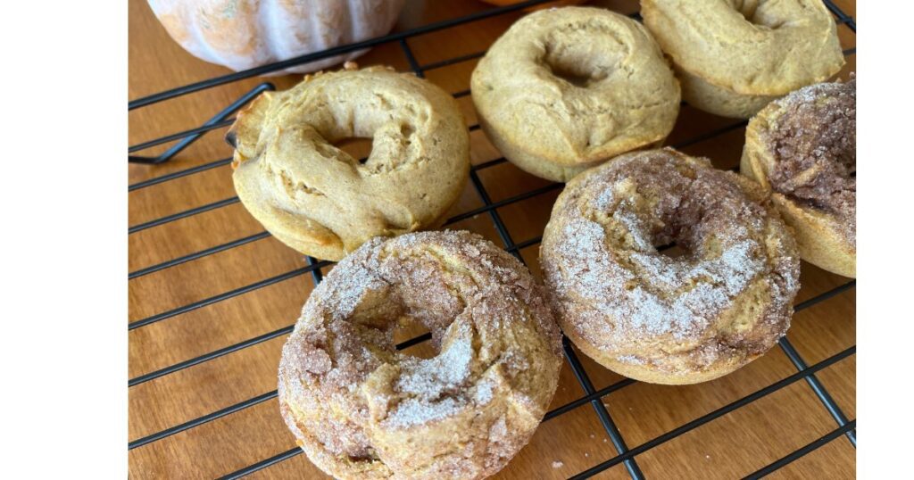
Point (x=820, y=40) and the baked donut at (x=408, y=391): which of them is farther from the lens? Point (x=820, y=40).
how far away is point (x=314, y=132) from the camera in this shot
Measure in cm. Around 32.6 cm.
I want to know how far point (x=437, y=317) is from the camera. Measure in cm. Around 29.6 cm.
Tell me how far it is between point (x=437, y=317) and point (x=408, y=196). Measure in cm. Around 4.2 cm.
How far does the camera sit from point (x=408, y=196), in cm? Around 31.5 cm.
Straight-line distance, the baked donut at (x=408, y=391) to point (x=314, y=132), in cm? Around 9.9 cm.
